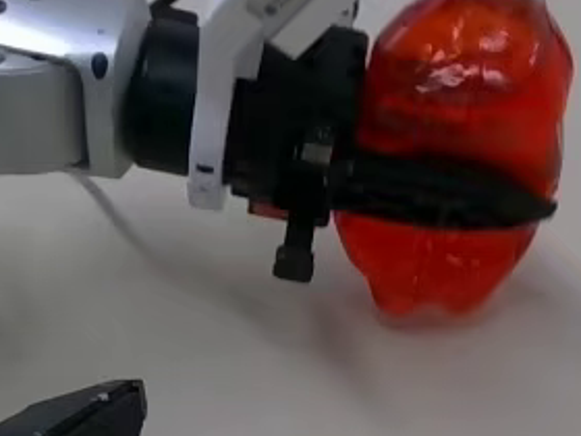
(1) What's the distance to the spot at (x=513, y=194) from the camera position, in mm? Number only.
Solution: 263
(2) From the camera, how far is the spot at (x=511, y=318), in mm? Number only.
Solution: 319
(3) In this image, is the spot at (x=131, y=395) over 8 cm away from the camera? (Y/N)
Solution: Y
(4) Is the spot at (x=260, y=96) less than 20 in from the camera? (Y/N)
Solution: Y
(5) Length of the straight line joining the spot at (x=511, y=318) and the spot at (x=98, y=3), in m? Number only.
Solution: 0.187
